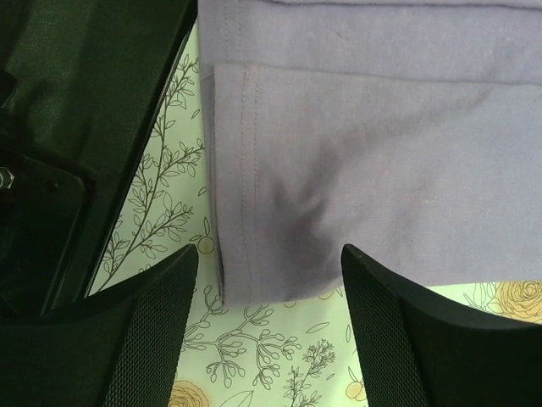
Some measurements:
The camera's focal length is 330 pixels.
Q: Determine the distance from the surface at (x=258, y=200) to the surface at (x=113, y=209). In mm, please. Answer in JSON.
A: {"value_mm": 71}
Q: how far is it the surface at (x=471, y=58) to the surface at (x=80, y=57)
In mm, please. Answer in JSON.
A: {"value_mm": 192}
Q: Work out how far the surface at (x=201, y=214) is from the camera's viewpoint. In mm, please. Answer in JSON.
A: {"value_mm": 168}
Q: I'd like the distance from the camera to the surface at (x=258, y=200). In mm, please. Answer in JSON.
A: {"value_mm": 169}
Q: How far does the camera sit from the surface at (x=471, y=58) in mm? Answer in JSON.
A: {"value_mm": 171}
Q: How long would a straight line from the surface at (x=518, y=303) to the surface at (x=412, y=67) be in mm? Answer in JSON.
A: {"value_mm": 154}
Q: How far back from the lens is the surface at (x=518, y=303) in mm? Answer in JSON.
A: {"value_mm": 199}
